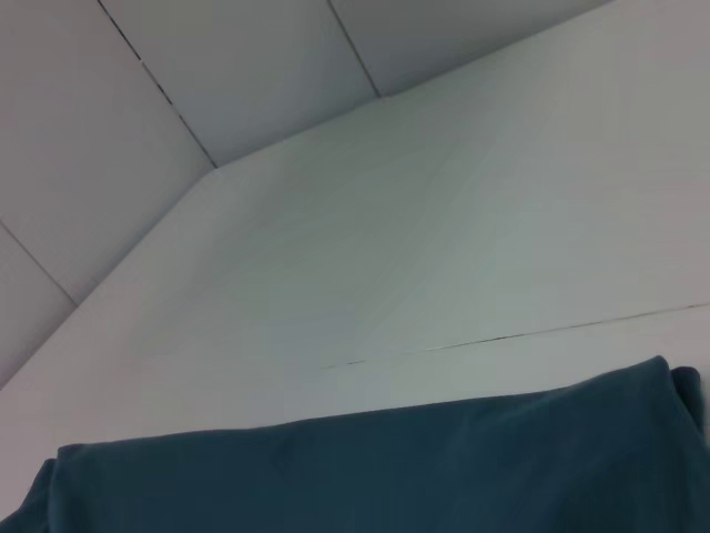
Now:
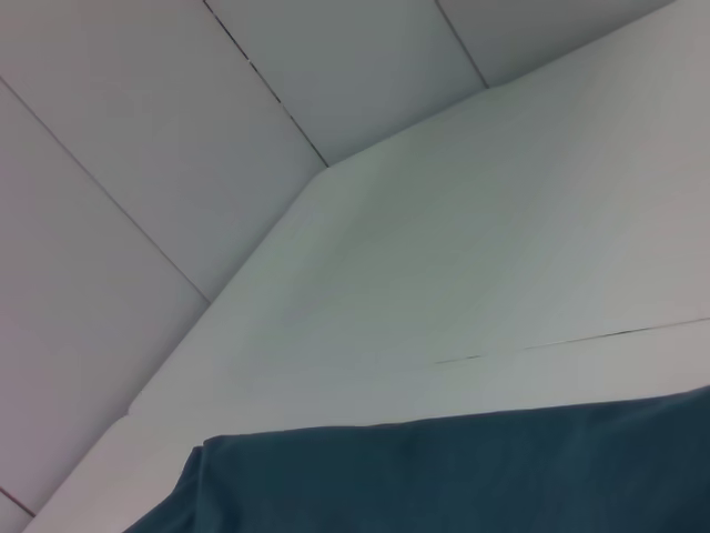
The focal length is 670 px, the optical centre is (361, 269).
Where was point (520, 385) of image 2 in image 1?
[408, 382]
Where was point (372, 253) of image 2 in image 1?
[258, 253]
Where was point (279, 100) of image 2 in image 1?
[165, 94]
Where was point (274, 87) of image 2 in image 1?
[160, 80]
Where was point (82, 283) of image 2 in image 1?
out of view
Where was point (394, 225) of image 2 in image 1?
[283, 226]
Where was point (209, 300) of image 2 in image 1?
[76, 302]
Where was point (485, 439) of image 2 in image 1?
[370, 437]
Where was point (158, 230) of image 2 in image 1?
[20, 222]
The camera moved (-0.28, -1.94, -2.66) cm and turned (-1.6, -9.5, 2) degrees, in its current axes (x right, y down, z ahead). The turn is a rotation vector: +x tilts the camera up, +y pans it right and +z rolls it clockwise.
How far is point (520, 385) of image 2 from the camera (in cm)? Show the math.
Match in image 1: (408, 382)
Lens distortion: small
Without the rotation = (408, 382) rotated by (1.6, 9.5, -2) degrees = (525, 362)
Disparity in y = 362 − 385 = -23 px
Pixels from centre = 362 − 269 = 93 px
Depth = (focal length × move down − pixels from centre × move ahead) / disparity = (670 × (-1.94) − 93 × (-2.66)) / (-23) = (-1299.8 − (-247.38)) / (-23) = -1052.42 / (-23) = 45.8 cm
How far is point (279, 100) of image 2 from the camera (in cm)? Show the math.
Match in image 1: (165, 94)
Lens distortion: small
Without the rotation = (165, 94) rotated by (1.6, 9.5, -2) degrees = (274, 85)
Disparity in y = 85 − 100 = -15 px
Pixels from centre = 85 − 269 = -184 px
Depth = (focal length × move down − pixels from centre × move ahead) / disparity = (670 × (-1.94) − (-184) × (-2.66)) / (-15) = (-1299.8 − 489.44) / (-15) = -1789.24 / (-15) = 119.3 cm
